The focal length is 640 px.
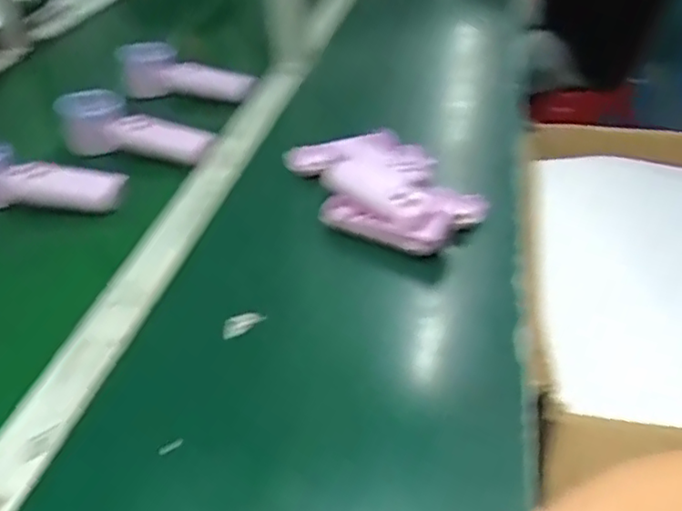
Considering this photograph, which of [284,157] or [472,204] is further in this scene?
[284,157]

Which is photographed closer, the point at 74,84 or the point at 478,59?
the point at 74,84

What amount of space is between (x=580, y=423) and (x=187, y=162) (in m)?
0.472

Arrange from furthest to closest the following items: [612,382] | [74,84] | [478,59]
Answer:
[478,59] → [74,84] → [612,382]

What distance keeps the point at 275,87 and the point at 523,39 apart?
0.744m

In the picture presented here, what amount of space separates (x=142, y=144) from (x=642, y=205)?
1.950 ft

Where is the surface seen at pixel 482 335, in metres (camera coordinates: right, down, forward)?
(0.153, 0.086, 0.688)

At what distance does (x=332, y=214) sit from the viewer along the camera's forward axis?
57.7cm

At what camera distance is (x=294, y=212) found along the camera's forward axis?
2.239 ft

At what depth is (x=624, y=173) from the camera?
75.0cm

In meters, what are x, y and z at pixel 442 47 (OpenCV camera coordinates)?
(0.259, -0.534, 1.630)

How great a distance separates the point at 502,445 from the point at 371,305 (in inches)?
9.43

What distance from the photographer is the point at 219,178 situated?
0.674 metres

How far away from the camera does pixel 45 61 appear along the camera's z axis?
99.1 centimetres

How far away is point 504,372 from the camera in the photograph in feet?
2.334

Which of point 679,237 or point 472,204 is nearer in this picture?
point 472,204

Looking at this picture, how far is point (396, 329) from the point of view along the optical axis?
0.717 meters

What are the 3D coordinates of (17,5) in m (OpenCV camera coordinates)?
(-0.482, -0.374, 0.958)

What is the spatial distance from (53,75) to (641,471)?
100.2cm

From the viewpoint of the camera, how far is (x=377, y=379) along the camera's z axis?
76.0cm

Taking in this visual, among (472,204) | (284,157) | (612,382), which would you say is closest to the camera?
(472,204)

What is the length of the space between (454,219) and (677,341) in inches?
20.08

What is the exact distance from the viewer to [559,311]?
3.001 ft
